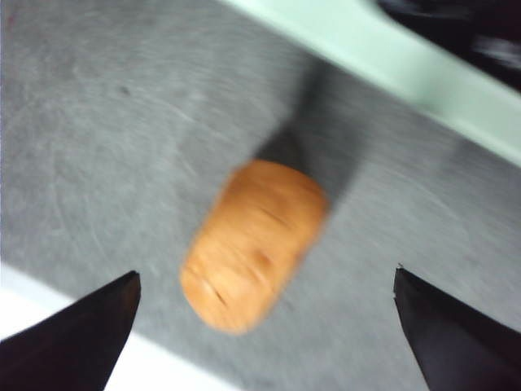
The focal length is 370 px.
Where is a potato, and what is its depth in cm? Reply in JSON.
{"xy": [253, 243], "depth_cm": 15.4}
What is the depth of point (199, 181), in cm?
20.2
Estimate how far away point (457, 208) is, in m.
0.184
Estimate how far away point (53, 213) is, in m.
0.224
